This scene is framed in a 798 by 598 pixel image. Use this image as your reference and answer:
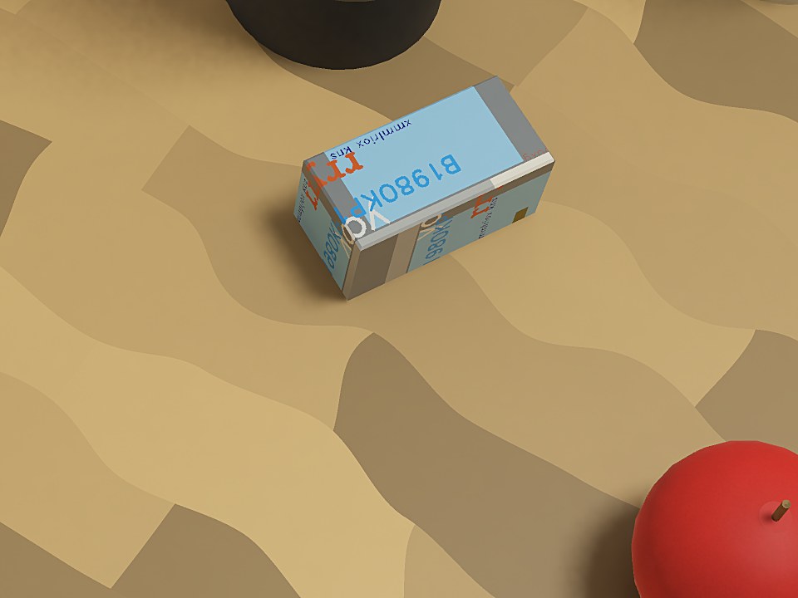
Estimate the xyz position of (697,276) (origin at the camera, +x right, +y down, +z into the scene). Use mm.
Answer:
(96, -7, 699)

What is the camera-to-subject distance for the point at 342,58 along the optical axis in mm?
710

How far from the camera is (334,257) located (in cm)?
67.1

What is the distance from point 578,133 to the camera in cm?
71.7

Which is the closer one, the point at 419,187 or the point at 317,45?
the point at 419,187

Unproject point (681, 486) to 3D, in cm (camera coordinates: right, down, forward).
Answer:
(8.0, 5.3, 61.0)

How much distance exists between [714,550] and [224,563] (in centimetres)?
14.3

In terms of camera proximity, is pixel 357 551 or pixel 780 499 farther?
pixel 357 551

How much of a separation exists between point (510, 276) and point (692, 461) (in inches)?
4.01

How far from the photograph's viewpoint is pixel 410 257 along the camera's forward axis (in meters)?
0.674

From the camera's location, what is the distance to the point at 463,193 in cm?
66.0

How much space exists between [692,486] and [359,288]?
128 mm

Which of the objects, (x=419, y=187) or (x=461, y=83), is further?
(x=461, y=83)

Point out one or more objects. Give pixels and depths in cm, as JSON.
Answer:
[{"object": "box", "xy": [421, 186], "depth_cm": 65.9}]

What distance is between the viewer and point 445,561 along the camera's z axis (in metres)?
0.643

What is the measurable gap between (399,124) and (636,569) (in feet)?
0.511

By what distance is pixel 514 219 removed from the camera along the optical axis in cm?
69.6

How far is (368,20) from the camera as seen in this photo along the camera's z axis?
0.691 meters
